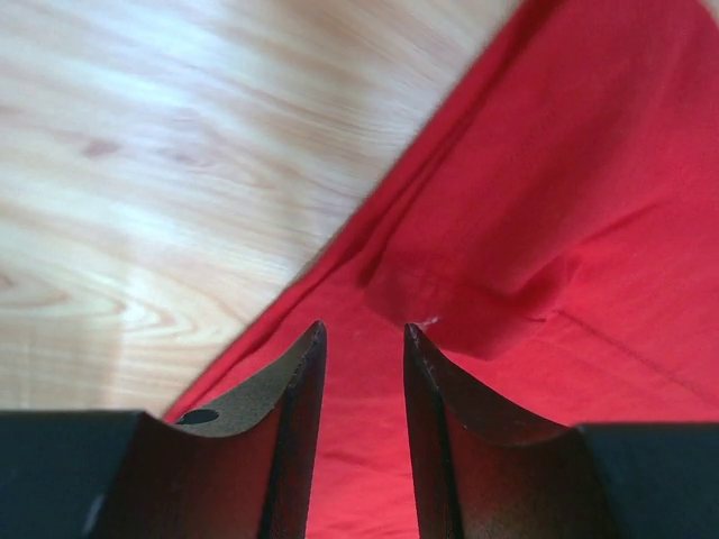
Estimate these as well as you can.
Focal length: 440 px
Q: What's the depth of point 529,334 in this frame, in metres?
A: 0.175 metres.
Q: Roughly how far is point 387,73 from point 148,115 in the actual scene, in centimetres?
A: 6.7 centimetres.
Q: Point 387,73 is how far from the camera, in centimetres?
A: 12.0 centimetres.
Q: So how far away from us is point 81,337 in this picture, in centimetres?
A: 17.3 centimetres.
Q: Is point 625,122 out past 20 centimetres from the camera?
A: Nope.
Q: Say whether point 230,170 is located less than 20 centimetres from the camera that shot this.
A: Yep.
